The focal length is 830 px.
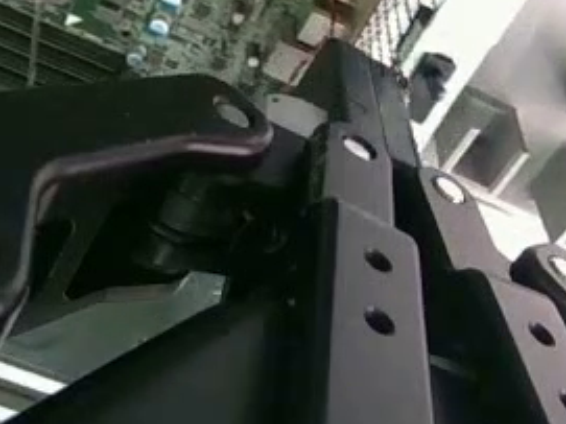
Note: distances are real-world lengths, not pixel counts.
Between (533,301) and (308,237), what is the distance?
2.9 centimetres

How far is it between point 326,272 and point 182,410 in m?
0.022

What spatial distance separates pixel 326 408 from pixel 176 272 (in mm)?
47

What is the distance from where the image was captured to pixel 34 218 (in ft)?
0.269

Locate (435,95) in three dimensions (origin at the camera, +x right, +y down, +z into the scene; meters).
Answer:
(0.038, -0.030, 0.207)

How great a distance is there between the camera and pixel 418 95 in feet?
0.679

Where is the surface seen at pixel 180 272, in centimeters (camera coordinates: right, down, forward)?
(-1.4, 0.8, 11.5)

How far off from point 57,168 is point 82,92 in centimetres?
1.7

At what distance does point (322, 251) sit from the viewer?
93 millimetres

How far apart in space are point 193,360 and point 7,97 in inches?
1.50

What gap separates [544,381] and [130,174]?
0.051 m

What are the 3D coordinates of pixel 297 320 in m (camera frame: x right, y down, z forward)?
(0.002, 0.011, 0.089)

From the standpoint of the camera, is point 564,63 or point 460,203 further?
point 564,63

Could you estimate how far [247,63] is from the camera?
360 mm

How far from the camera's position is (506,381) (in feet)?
0.293

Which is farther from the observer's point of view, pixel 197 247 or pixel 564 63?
pixel 564 63

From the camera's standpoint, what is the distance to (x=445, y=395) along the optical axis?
0.092 metres

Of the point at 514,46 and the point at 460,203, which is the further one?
the point at 514,46

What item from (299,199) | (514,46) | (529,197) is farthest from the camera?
(529,197)

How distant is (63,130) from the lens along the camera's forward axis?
0.094 m

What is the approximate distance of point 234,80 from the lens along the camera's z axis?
0.378 meters

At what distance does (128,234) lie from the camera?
4.34 inches

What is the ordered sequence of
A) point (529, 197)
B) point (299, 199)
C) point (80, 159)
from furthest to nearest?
point (529, 197), point (299, 199), point (80, 159)
